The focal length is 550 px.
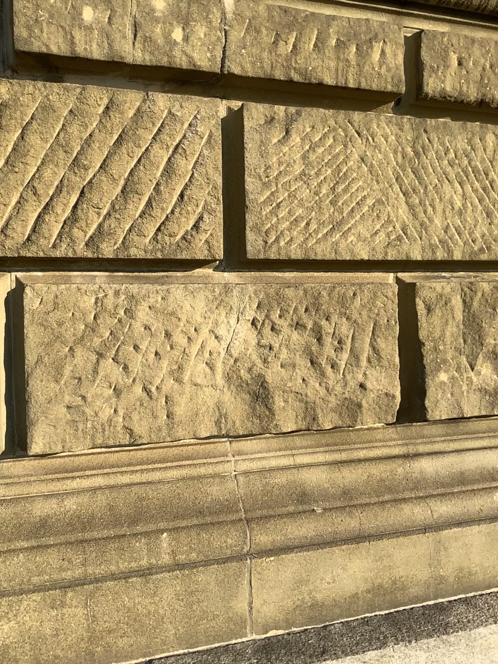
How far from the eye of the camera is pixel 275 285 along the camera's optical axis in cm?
161

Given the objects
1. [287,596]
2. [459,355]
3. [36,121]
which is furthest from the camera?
[459,355]

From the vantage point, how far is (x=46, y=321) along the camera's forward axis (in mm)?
1433

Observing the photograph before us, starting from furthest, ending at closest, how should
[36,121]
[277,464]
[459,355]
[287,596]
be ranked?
[459,355]
[277,464]
[287,596]
[36,121]

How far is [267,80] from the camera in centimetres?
160

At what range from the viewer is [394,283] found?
1796mm

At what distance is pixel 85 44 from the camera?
4.66 ft

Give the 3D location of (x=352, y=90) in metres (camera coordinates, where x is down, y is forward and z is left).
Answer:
(-0.73, 1.71, -0.32)

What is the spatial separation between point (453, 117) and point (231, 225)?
2.79 feet

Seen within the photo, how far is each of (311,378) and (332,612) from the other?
0.67 metres

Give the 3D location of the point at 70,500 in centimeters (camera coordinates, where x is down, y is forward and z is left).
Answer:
(47, 146, 47)

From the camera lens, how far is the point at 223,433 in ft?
5.27

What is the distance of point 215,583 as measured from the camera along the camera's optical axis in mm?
1468

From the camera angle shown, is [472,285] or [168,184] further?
[472,285]

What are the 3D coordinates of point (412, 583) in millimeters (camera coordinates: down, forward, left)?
(775, 1649, -492)

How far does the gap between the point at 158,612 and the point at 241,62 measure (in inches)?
58.7

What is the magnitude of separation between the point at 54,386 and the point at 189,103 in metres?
0.84

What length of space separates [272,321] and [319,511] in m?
0.56

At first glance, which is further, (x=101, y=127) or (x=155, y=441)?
(x=155, y=441)

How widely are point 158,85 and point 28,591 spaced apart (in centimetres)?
134

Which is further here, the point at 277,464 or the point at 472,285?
the point at 472,285

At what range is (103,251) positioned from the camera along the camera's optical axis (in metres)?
1.46

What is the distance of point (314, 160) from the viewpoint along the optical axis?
1613 millimetres
